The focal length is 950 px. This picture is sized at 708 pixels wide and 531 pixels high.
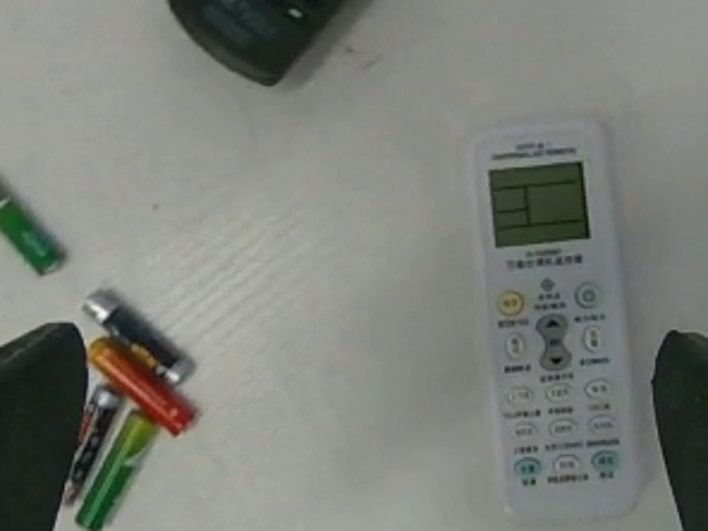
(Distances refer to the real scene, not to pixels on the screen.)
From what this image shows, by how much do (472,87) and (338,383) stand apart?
113 millimetres

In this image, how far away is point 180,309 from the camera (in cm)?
33.0

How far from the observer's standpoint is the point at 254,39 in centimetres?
30.5

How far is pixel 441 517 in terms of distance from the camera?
0.32 m

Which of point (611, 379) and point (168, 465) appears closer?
point (611, 379)

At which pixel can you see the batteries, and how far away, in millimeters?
(139, 386), 321 millimeters

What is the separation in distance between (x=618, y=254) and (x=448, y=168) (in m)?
0.07

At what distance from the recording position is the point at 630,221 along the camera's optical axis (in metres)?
0.32

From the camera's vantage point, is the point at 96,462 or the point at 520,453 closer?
the point at 520,453

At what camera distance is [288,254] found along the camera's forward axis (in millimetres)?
328

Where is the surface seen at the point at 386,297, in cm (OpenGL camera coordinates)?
(1.1, -1.1, -32.6)

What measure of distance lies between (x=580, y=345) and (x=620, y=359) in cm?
1.4

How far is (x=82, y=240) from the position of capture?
0.33m

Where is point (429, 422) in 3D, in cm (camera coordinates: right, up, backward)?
(2.6, -5.4, -32.5)

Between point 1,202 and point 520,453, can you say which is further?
point 1,202

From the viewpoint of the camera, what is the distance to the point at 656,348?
0.32 metres

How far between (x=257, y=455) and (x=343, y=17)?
0.15 meters

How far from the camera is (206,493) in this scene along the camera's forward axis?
0.33 metres
